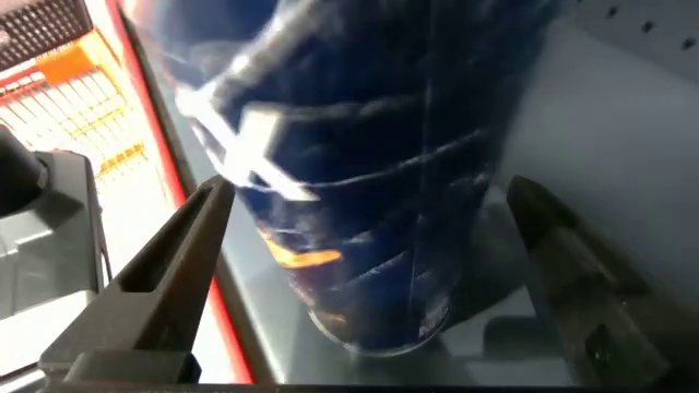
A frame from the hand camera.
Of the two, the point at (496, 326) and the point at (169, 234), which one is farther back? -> I think the point at (496, 326).
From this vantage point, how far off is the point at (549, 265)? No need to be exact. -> Looks like 10 centimetres.
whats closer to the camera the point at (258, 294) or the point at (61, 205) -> The point at (258, 294) is closer.
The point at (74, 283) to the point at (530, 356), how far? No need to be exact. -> Around 37 centimetres.
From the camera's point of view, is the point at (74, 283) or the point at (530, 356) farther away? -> The point at (74, 283).
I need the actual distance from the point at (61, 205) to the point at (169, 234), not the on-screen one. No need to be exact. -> 36 centimetres
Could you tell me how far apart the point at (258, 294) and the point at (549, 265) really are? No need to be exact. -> About 13 centimetres.
